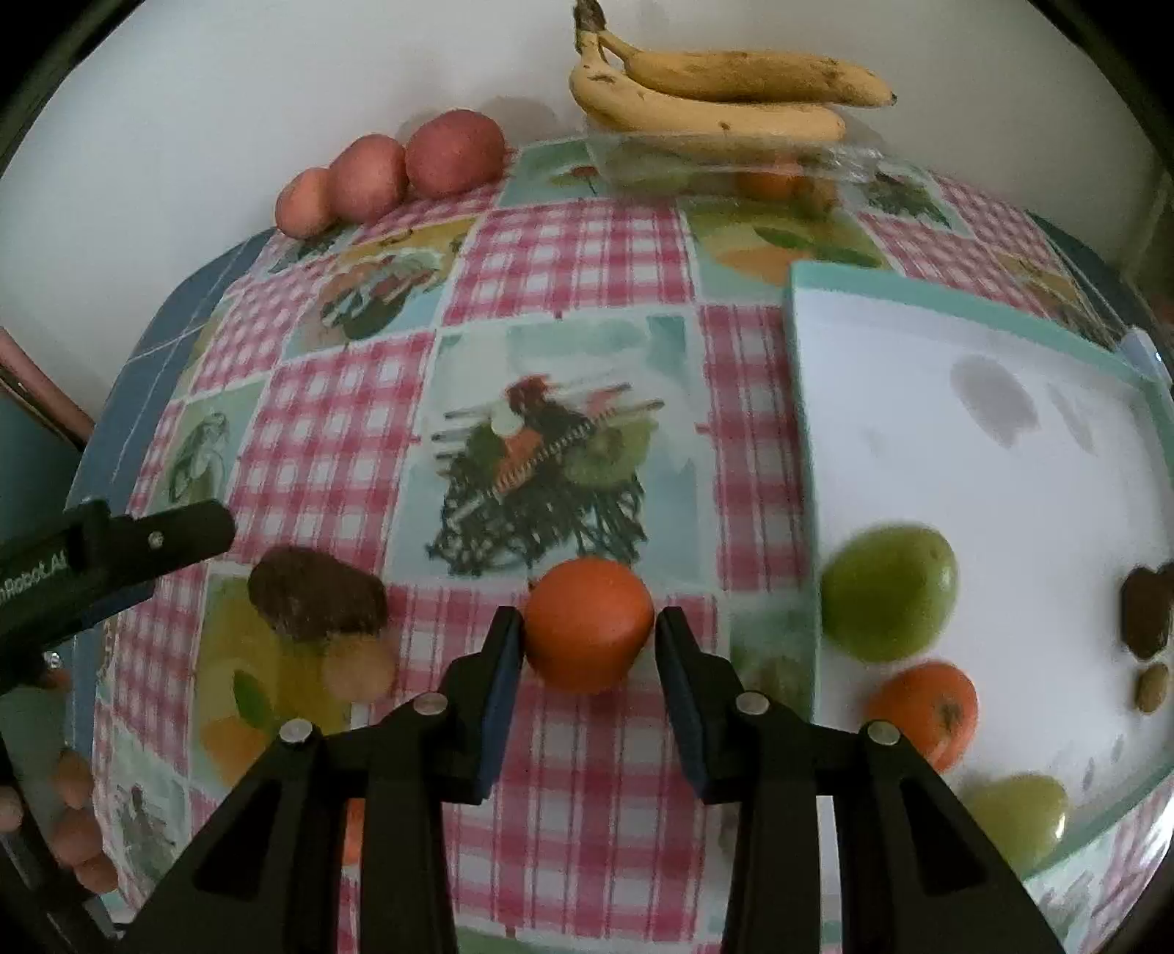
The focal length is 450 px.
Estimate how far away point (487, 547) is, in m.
0.157
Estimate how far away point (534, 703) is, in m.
0.133
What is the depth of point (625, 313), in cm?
18.5
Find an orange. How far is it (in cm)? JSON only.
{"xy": [589, 624], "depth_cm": 10.1}
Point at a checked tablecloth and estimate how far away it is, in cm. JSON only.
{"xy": [588, 294], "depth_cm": 19.3}
